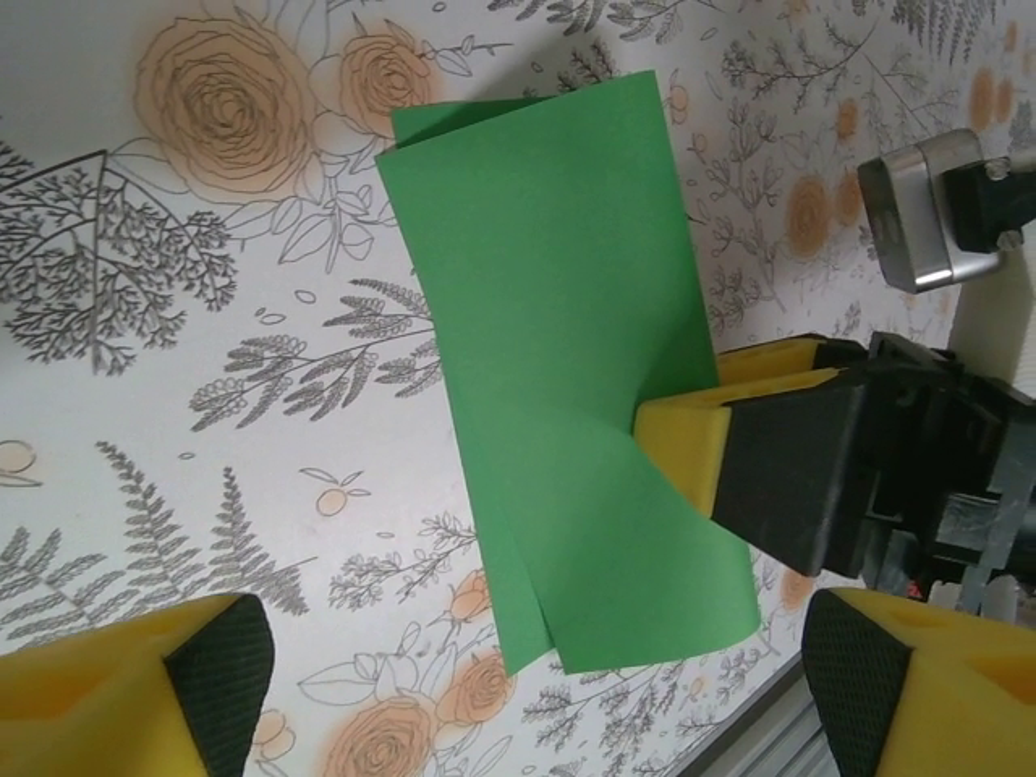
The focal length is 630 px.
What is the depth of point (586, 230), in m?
0.194
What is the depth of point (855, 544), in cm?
18.2
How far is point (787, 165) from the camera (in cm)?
28.7
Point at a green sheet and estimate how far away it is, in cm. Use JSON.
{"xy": [541, 211], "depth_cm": 18.9}
